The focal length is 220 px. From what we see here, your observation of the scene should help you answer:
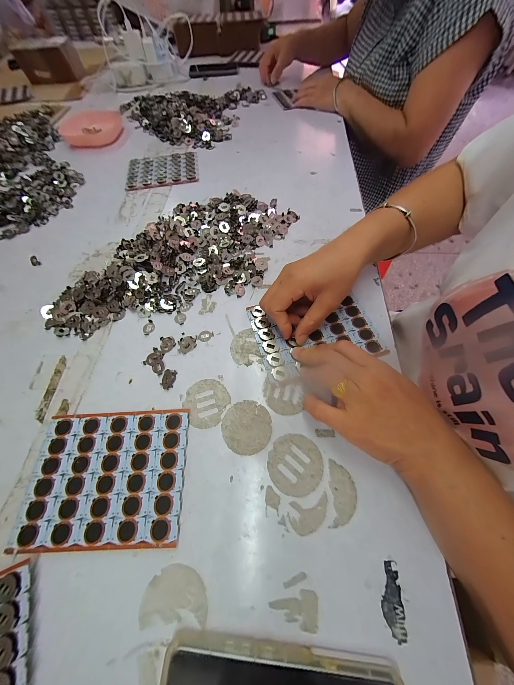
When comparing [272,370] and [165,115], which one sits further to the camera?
[165,115]

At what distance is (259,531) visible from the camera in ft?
0.639

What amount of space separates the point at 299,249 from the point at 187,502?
0.358 meters

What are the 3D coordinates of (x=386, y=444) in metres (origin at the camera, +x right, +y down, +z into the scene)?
(0.110, 0.087, 0.184)

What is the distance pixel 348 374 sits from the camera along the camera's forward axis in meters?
0.204

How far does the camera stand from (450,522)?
0.557ft

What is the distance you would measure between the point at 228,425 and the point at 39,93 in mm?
1195

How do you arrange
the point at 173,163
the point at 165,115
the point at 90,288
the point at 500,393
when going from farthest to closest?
1. the point at 165,115
2. the point at 173,163
3. the point at 90,288
4. the point at 500,393

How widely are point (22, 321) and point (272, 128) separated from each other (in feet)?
2.226

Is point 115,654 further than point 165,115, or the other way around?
point 165,115

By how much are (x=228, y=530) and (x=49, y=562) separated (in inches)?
6.18

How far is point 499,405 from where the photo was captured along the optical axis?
0.150 m

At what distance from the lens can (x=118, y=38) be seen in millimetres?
956

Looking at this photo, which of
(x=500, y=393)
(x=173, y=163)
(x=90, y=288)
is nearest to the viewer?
(x=500, y=393)

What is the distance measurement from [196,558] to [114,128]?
87.7 cm

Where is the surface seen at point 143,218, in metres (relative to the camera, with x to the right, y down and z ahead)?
(-0.207, -0.227, 0.396)

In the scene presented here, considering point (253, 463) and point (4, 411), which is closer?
point (253, 463)

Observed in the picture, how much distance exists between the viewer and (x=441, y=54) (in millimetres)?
398

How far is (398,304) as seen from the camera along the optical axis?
1.232m

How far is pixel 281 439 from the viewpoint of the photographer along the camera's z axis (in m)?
0.227

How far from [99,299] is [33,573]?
0.287m

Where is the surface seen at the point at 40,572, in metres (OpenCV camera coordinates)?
(-0.186, 0.199, 0.187)

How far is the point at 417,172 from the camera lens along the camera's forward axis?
0.587 metres
